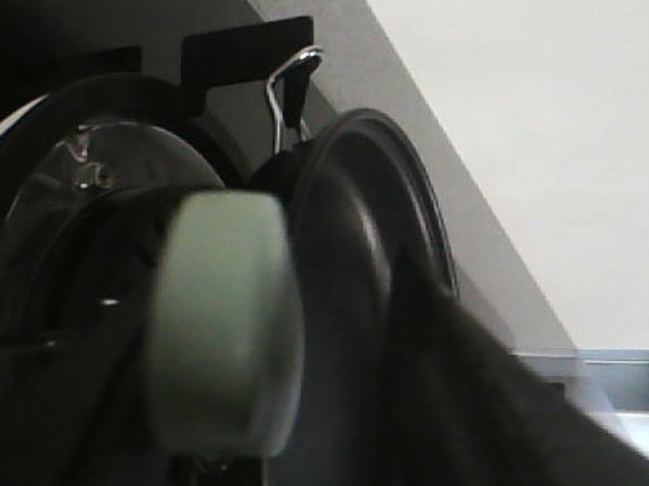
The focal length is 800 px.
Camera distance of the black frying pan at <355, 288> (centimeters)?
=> 27.7 cm
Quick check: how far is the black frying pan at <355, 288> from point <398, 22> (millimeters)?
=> 296 mm
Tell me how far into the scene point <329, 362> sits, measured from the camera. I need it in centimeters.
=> 25.7 cm
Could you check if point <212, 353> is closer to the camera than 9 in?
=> yes
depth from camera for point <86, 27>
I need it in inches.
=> 10.1 in
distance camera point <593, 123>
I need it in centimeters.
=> 61.4 cm
